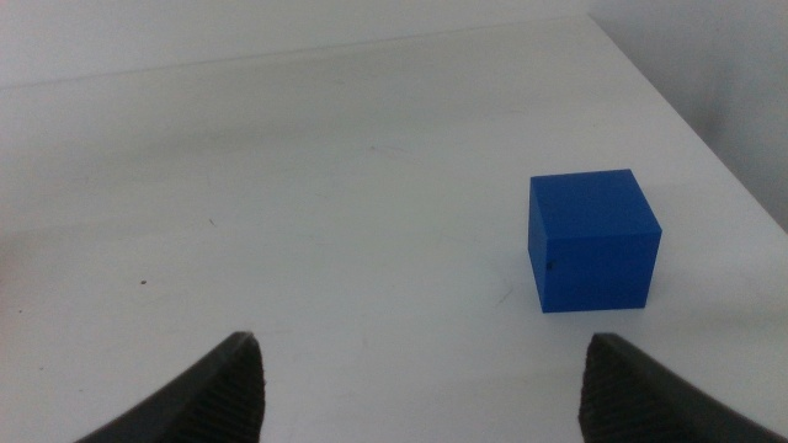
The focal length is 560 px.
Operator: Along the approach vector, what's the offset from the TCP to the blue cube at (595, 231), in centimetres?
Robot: approximately 13.8cm
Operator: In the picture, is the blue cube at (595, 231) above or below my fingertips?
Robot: above
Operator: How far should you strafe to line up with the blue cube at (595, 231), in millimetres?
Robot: 85mm to the right
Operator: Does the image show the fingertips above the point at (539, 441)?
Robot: yes
